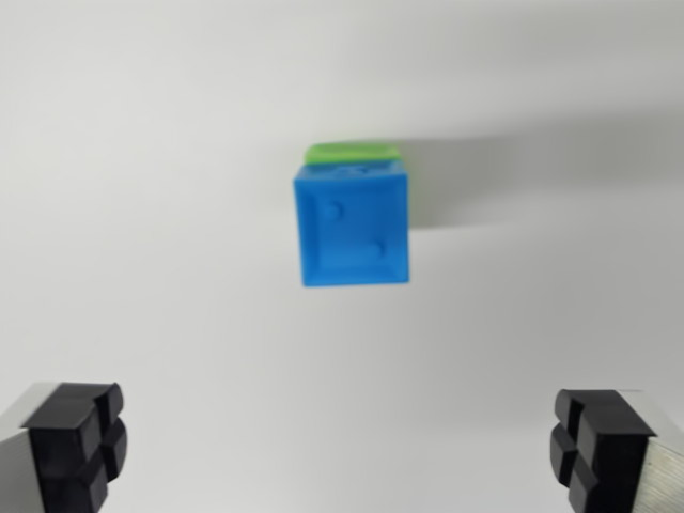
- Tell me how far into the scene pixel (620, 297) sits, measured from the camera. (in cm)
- 37.4 cm
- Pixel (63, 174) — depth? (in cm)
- 35.3 cm
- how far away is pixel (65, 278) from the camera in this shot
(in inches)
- 14.7 in
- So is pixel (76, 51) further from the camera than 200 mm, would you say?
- yep
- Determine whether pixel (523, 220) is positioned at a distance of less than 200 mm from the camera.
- nope
